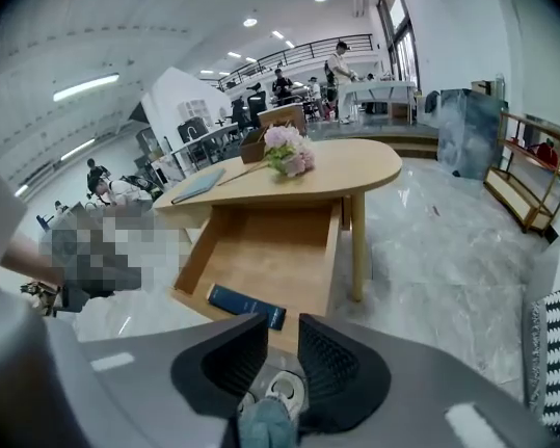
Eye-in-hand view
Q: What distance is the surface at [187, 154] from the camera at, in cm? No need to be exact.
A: About 345 centimetres.
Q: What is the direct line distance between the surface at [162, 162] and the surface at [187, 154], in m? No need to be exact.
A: Around 0.67 metres.
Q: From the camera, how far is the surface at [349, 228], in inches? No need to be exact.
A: That's 14 inches.
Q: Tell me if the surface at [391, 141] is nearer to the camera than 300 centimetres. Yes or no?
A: Yes.
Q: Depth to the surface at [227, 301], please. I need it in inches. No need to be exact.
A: The depth is 11 inches.
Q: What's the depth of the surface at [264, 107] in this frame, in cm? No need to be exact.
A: It's 288 centimetres away.
